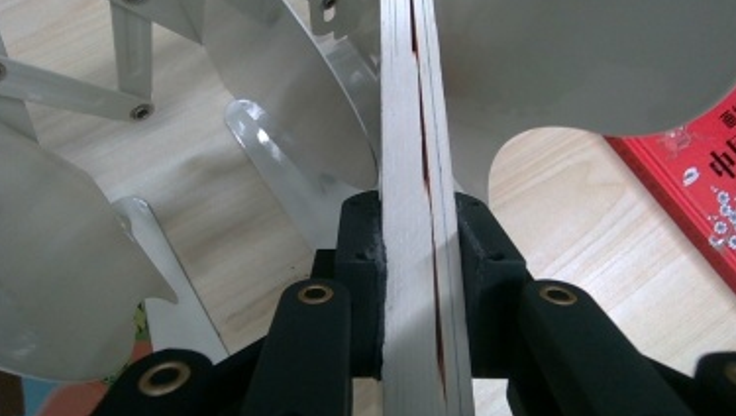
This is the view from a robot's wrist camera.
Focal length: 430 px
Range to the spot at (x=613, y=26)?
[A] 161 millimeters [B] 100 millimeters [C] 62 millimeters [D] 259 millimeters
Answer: [B] 100 millimeters
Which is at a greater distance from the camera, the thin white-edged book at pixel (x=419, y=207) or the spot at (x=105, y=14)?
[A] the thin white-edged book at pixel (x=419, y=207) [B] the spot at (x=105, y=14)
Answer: [B] the spot at (x=105, y=14)
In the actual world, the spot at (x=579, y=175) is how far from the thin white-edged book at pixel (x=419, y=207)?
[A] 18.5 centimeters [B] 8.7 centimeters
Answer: [A] 18.5 centimeters
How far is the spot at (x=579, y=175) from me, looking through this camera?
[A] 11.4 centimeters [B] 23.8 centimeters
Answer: [B] 23.8 centimeters
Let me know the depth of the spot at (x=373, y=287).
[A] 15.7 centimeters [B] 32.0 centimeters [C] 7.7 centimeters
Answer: [C] 7.7 centimeters
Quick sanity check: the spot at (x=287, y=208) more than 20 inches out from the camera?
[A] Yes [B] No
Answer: [B] No
